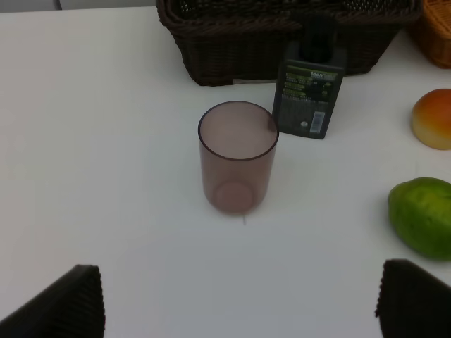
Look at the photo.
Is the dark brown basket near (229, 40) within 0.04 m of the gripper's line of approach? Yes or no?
Yes.
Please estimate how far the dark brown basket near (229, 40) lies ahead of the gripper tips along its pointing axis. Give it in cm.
38.2 cm.
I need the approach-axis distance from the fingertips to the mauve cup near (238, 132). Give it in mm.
271 mm.
